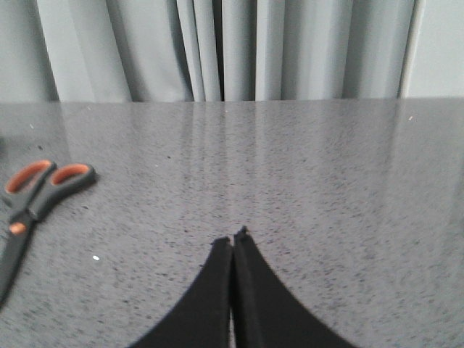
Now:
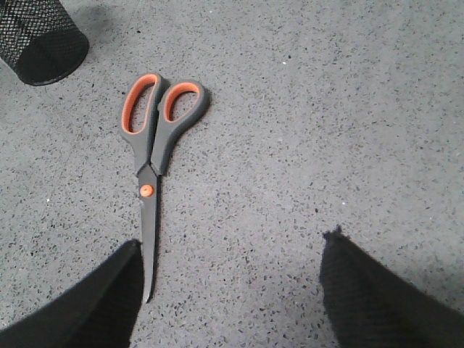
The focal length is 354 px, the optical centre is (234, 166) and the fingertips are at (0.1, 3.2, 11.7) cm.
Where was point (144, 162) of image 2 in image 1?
[21, 211]
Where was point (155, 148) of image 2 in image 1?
[35, 202]
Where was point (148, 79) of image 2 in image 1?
[42, 164]
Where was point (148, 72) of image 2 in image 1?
[42, 160]
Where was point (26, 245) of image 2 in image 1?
out of view
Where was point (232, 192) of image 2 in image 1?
[108, 227]
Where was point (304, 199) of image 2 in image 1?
[176, 225]
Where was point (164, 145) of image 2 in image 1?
[44, 199]
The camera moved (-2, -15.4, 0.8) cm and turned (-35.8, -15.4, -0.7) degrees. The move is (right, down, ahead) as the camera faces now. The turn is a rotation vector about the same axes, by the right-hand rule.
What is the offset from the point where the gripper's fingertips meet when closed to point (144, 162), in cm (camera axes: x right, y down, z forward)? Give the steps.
Match in image 1: (21, 211)
Lens distortion: small
With the camera's turn undone = (21, 211) rotated by (35.8, 15.4, 0.7) degrees = (121, -21)
Disparity in y = -21 - 162 = -183 px
Pixels from centre = -21 - 166 = -187 px
Depth = (focal length * move down - pixels from centre * move ahead) / disparity = (354 * (-15.4) - (-187) * 0.8) / (-183) = (-5451.6 - (-149.6)) / (-183) = -5302 / (-183) = 29.0 cm
Right of the camera = (x - centre x) * depth / focal length = (144 - 234) * 29.0 / 354 = -7.4 cm
Down from the camera = (y - centre y) * depth / focal length = (162 - 166) * 29.0 / 354 = -0.3 cm
From the fingertips = (right, down, depth) - fingertips = (-7.4, -0.3, 29.0) - (0.1, 3.2, 11.7) = (-7.5, -3.5, 17.3) cm
Is that point where the fingertips would close? no
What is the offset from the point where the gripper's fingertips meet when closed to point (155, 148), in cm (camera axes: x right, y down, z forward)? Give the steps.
Match in image 1: (35, 202)
Lens distortion: small
With the camera's turn undone = (35, 202) rotated by (35.8, 15.4, 0.7) degrees = (131, -32)
Disparity in y = -32 - 148 = -180 px
Pixels from centre = -32 - 166 = -198 px
Depth = (focal length * move down - pixels from centre * move ahead) / disparity = (354 * (-15.4) - (-198) * 0.8) / (-180) = (-5451.6 - (-158.4)) / (-180) = -5293.2 / (-180) = 29.4 cm
Right of the camera = (x - centre x) * depth / focal length = (155 - 234) * 29.4 / 354 = -6.6 cm
Down from the camera = (y - centre y) * depth / focal length = (148 - 166) * 29.4 / 354 = -1.5 cm
From the fingertips = (right, down, depth) - fingertips = (-6.6, -1.5, 29.4) - (0.1, 3.2, 11.7) = (-6.7, -4.7, 17.7) cm
Is that point where the fingertips would close? no
